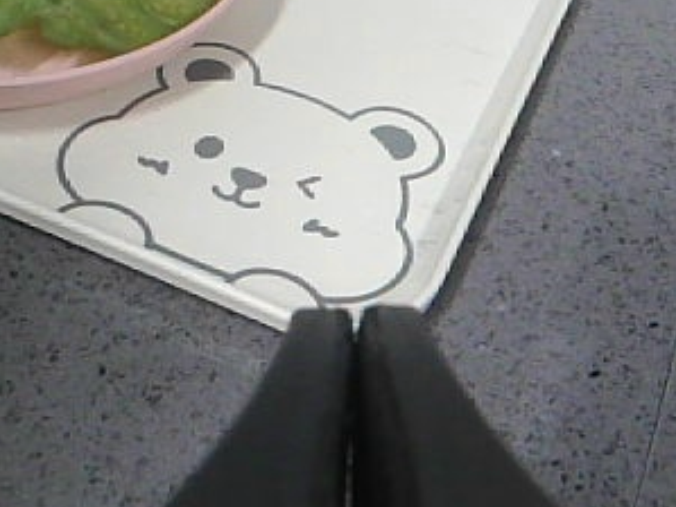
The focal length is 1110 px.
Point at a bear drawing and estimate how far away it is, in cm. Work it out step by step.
Pixel: (227, 168)
Endpoints: (103, 117), (406, 228)
Size in pixels = sqrt((406 - 103)^2 + (228 - 117)^2) = 323 px
Physical size: about 10.6 cm
Depth = focal length * physical size / size in pixels = 1110 * 10.6 / 323 = 36.4 cm
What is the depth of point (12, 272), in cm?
31.4
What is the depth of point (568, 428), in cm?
30.4
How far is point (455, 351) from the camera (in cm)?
31.9
